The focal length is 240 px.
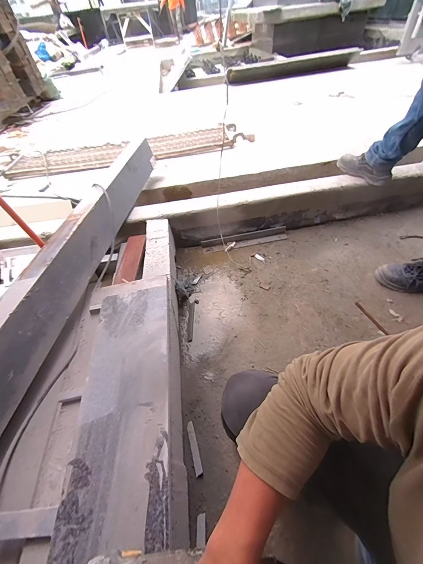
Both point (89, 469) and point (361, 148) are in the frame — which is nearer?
point (89, 469)

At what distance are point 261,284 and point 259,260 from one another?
0.166 meters

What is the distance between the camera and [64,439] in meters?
0.600

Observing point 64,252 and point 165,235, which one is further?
point 165,235

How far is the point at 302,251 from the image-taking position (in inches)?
49.81

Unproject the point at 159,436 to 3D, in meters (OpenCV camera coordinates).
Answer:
(-0.114, 0.338, 0.534)

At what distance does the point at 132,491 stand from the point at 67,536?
0.413 ft

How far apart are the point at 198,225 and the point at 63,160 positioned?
1354mm

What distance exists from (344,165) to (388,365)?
1398 millimetres

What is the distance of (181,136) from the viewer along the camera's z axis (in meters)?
1.951

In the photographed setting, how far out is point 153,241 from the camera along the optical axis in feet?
3.688

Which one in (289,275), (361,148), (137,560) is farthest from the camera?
(361,148)

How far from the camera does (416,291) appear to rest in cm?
102.6

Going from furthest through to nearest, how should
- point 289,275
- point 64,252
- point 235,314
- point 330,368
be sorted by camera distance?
point 289,275 → point 235,314 → point 64,252 → point 330,368

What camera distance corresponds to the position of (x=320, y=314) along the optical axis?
1.016 metres

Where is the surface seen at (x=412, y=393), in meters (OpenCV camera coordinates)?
(0.153, 0.085, 0.186)

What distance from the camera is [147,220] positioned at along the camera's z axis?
1237 millimetres

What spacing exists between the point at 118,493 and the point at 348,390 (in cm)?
49.4

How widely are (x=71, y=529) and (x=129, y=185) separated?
4.086 ft

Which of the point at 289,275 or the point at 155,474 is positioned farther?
the point at 289,275

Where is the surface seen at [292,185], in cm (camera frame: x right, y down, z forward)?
(41.2, -49.0, 124.5)

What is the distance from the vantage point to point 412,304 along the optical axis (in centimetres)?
100.0

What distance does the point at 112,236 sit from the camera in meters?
1.071
